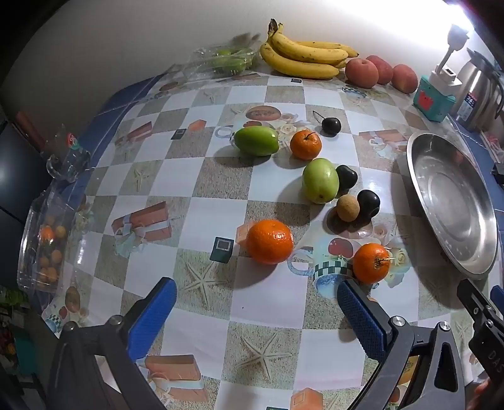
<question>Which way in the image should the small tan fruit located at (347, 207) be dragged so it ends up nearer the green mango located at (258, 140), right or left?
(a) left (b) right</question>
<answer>(a) left</answer>
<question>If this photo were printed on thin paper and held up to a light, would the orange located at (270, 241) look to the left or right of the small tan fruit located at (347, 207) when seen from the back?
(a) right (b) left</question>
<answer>(a) right</answer>
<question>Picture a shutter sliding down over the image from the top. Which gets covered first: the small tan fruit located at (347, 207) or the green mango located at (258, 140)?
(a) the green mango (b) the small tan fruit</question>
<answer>(a) the green mango</answer>
